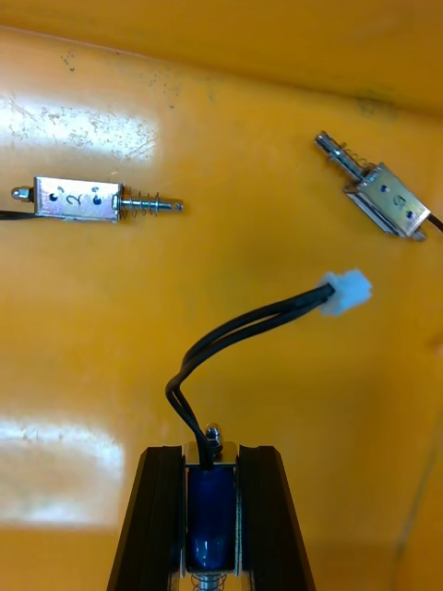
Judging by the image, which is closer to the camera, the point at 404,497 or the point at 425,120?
the point at 425,120

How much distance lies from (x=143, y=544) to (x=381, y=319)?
13.8 centimetres

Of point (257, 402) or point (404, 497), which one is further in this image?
point (404, 497)

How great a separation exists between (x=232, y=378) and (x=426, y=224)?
0.110m

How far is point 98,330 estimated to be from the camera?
0.155m

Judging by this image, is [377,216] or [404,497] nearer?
[377,216]

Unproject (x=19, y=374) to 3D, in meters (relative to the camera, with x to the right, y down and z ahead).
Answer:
(-0.084, 0.038, 0.156)

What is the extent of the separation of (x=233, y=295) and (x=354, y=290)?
0.054 metres

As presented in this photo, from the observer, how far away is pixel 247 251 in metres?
0.154

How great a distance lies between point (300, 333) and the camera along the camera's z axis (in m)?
0.165

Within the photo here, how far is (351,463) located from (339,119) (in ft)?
0.535

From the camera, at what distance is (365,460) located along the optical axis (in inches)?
7.24

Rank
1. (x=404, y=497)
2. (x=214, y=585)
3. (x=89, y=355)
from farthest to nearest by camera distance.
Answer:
(x=404, y=497)
(x=89, y=355)
(x=214, y=585)

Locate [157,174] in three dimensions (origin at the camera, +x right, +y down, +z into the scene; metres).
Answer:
(-0.022, -0.044, 0.143)

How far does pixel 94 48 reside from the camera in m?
0.131

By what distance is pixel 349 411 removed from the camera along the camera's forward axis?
0.176 m

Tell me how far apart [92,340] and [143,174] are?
73mm

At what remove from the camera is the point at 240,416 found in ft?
0.562

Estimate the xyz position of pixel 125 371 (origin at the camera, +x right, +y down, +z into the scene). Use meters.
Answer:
(-0.039, 0.038, 0.161)

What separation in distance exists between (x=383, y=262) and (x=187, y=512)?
0.127 metres

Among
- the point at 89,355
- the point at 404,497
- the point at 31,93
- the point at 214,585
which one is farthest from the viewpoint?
the point at 404,497

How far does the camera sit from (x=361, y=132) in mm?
147

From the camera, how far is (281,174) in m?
0.148
